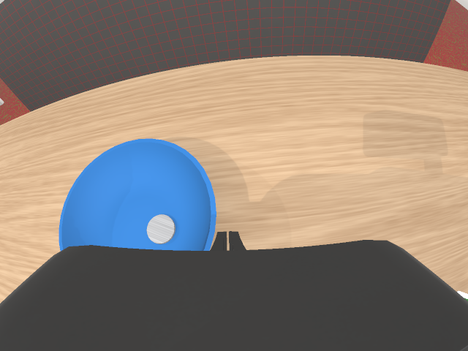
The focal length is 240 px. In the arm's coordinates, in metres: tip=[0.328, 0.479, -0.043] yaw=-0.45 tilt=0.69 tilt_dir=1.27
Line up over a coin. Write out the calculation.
Coin: at (161, 229)
Going straight down, the gripper lands at: (236, 253)
Error right in the image ≈ -0.049 m
Error up in the image ≈ 0.015 m
Image right, in the arm's axes = (cos(yaw), sin(yaw)) = (cos(-0.45), sin(-0.45)) = (0.900, -0.435)
Image up, in the arm's axes = (-sin(yaw), cos(yaw)) = (0.435, 0.900)
Move = error right × image right + error up × image up = -0.049 × (0.900, -0.435) + 0.015 × (0.435, 0.900) = (-0.038, 0.035) m
Target = tip + move = (0.328, 0.479) + (-0.038, 0.035) = (0.290, 0.514) m
Distance to move = √((-0.038)² + 0.035²) = 0.052 m
Lined up before moving (within 0.02 m)? 0.052 ≥ 0.02, so no
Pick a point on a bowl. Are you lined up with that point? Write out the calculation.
Bowl: at (140, 196)
Going straight down, the gripper lands at: (236, 253)
Error right in the image ≈ -0.069 m
Error up in the image ≈ 0.041 m
Image right, in the arm's axes = (cos(yaw), sin(yaw)) = (cos(-0.45), sin(-0.45)) = (0.900, -0.435)
Image up, in the arm's axes = (-sin(yaw), cos(yaw)) = (0.435, 0.900)
Move = error right × image right + error up × image up = -0.069 × (0.900, -0.435) + 0.041 × (0.435, 0.900) = (-0.044, 0.067) m
Target = tip + move = (0.328, 0.479) + (-0.044, 0.067) = (0.284, 0.546) m
Distance to move = √((-0.044)² + 0.067²) = 0.080 m
Lined up (within 0.02 m)? 0.080 ≥ 0.02, so no
